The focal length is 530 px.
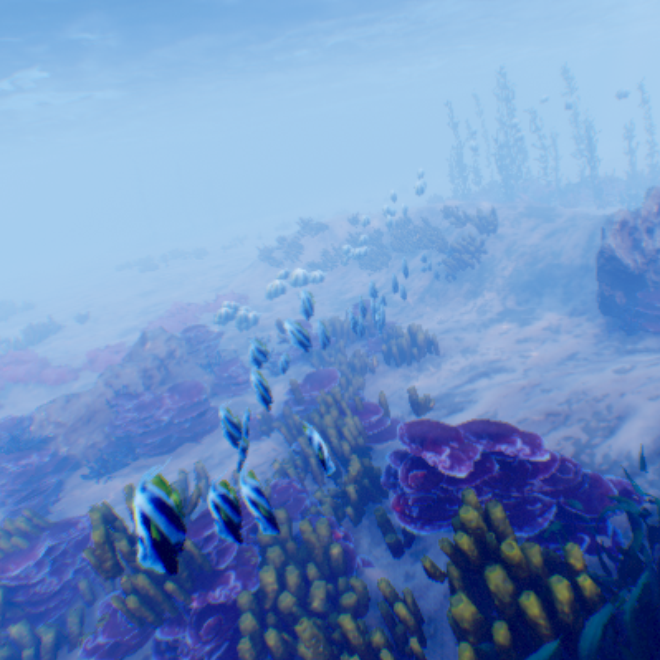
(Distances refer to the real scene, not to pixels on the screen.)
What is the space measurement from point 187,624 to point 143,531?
361 cm

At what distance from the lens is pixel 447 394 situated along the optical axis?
33.0ft

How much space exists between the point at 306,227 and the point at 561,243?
13109 mm

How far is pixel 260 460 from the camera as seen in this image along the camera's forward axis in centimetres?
1041

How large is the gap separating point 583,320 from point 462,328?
3.15 meters

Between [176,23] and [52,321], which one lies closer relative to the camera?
[176,23]

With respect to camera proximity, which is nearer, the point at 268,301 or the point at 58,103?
the point at 268,301

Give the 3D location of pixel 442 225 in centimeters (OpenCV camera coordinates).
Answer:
(453, -419, 2019)

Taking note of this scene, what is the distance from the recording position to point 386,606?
5.20 m

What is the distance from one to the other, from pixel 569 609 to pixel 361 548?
3.09 metres

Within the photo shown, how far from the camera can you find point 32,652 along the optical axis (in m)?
7.32

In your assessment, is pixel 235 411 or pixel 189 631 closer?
pixel 189 631

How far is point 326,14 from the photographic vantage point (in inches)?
1074

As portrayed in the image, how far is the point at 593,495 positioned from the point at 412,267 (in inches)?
583

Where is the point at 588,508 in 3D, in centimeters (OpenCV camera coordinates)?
(257, 174, 516)

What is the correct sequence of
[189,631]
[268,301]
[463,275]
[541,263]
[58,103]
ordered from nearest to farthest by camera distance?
1. [189,631]
2. [541,263]
3. [463,275]
4. [268,301]
5. [58,103]

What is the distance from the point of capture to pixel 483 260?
1678cm

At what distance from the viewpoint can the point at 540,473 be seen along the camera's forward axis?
17.5 ft

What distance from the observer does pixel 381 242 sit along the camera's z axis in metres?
21.6

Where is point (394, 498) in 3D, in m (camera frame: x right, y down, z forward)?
(0.72, 1.72, 5.75)

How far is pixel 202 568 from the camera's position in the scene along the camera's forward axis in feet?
21.4

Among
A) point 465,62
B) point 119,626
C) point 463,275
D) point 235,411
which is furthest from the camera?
point 465,62

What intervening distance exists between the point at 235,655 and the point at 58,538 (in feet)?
13.2
